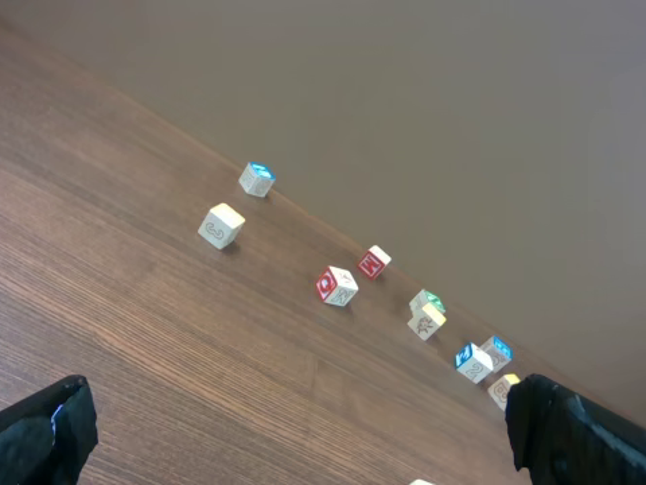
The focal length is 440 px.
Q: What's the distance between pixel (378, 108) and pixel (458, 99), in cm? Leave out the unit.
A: 9.9
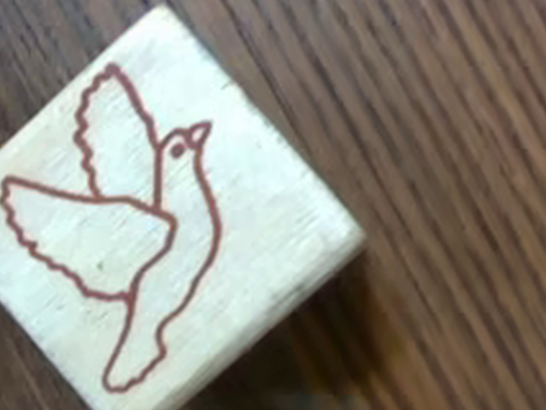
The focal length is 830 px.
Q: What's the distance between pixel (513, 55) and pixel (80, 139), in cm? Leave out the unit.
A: 5.6
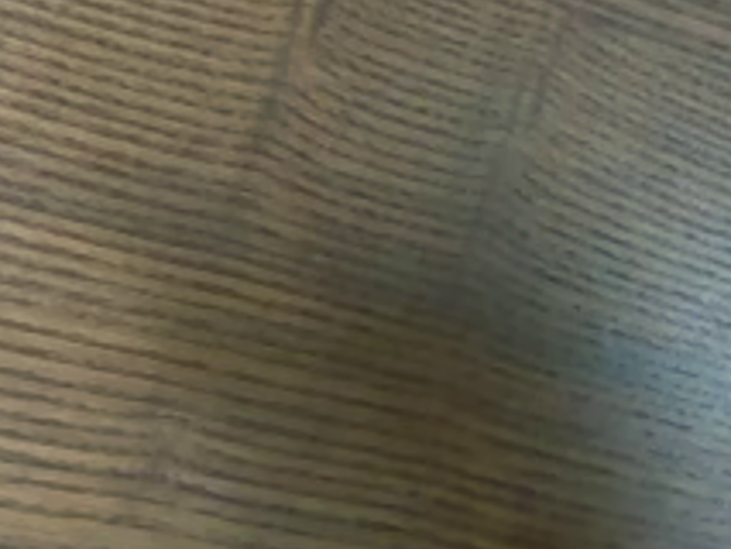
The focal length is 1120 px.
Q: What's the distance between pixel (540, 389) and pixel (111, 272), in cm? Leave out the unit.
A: 6.9
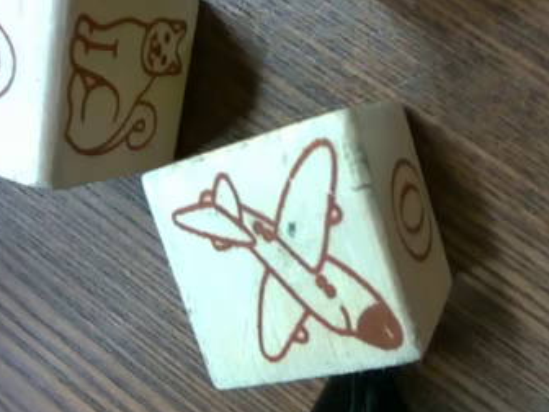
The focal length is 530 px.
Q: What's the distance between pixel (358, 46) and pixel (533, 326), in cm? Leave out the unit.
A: 5.3
